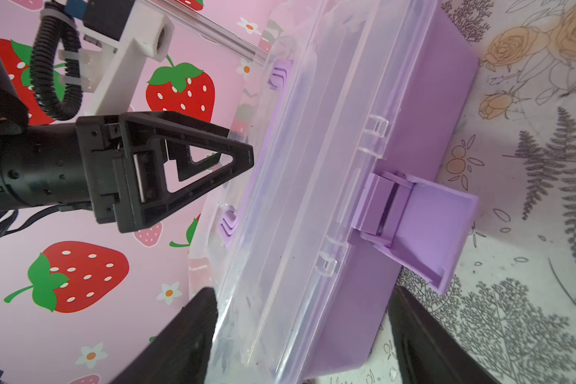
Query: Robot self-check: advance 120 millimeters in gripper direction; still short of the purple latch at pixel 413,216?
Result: nope
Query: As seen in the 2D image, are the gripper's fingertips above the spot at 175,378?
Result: Yep.
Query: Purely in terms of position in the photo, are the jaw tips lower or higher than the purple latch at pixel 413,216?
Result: The jaw tips are lower in the photo.
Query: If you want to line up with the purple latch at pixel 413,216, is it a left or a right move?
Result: I'm going with right.
